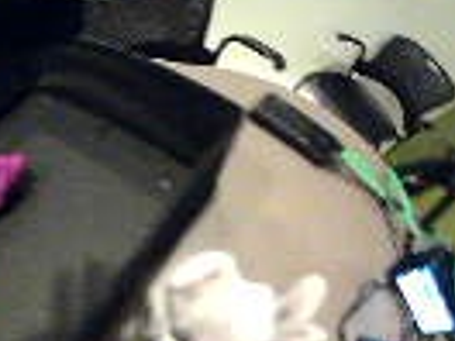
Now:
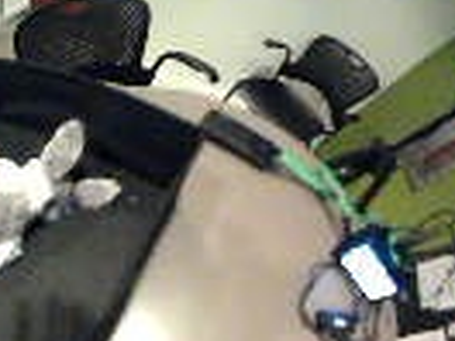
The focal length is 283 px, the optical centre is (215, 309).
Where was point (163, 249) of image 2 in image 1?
[193, 241]
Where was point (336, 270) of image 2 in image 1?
[388, 292]
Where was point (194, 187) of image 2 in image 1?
[238, 177]
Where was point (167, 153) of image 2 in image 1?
[209, 136]
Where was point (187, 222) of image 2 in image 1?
[225, 214]
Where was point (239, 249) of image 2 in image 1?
[282, 253]
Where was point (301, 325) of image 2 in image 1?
out of view
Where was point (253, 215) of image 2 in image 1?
[304, 216]
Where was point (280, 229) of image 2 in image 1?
[334, 236]
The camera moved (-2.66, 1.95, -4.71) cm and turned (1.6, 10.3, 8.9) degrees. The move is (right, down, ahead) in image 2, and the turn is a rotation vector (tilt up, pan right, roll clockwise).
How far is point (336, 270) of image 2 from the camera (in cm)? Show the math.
Same point in image 1: (388, 292)
Lens distortion: too large to triangulate
Depth by eye ≈ 53.5 cm
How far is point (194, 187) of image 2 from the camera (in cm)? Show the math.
Same point in image 1: (238, 177)
Lens distortion: too large to triangulate
Depth by eye ≈ 44.1 cm
